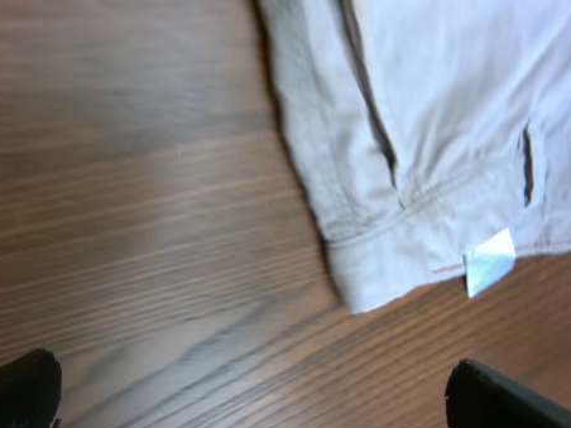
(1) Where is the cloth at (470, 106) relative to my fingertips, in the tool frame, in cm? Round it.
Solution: 12 centimetres to the right, 3 centimetres up, 16 centimetres forward
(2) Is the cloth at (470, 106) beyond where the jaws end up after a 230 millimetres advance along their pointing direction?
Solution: no
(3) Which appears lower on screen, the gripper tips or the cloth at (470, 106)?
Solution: the gripper tips
